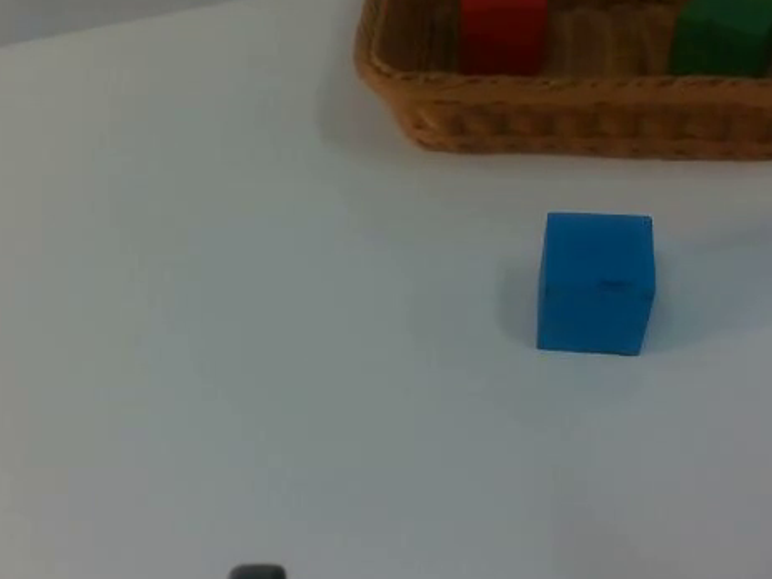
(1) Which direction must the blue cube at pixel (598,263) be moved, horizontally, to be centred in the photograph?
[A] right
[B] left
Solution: B
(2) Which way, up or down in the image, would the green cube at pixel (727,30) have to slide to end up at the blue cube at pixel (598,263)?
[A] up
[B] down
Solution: B
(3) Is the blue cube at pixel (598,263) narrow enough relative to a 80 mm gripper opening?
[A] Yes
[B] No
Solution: A
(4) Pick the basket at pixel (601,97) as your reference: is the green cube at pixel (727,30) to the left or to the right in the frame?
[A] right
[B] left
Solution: A
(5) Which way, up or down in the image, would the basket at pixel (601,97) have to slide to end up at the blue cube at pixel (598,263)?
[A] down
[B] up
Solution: A
